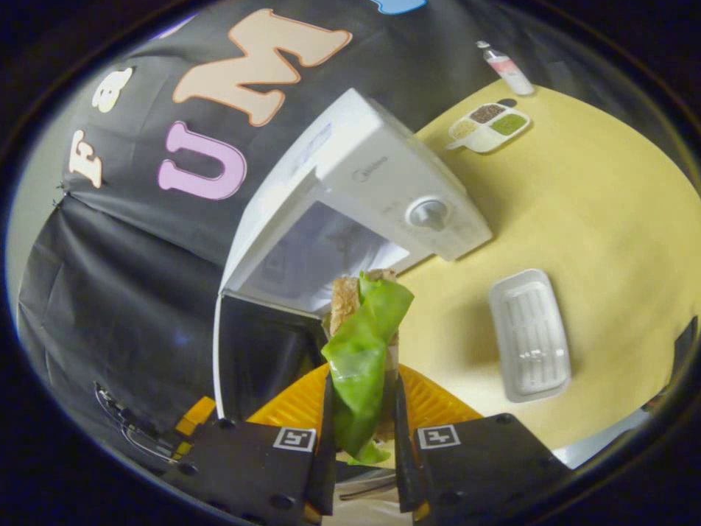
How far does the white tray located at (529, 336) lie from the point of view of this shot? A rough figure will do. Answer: 8 in
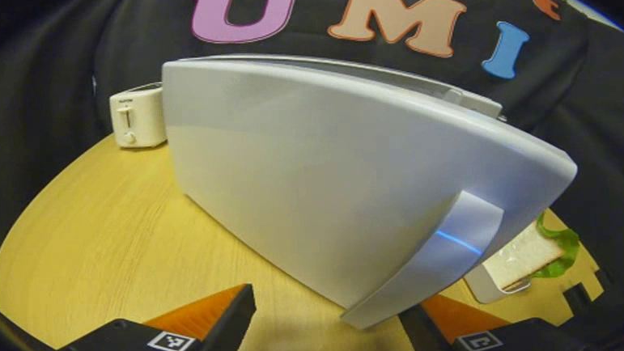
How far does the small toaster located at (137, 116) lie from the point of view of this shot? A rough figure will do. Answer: 17 in
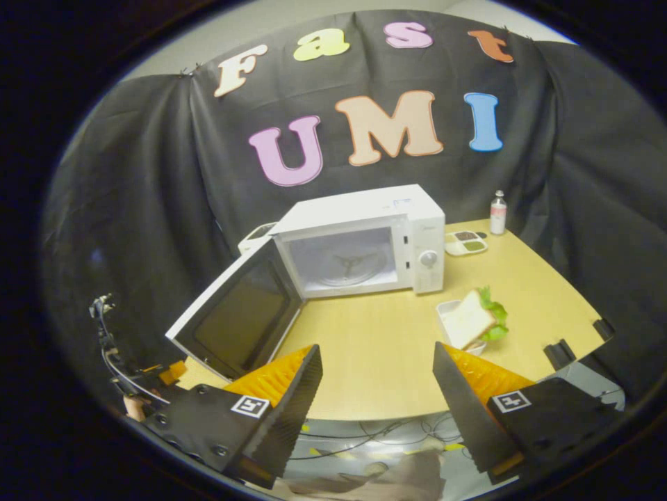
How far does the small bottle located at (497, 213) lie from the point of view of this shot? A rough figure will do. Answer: 27 in
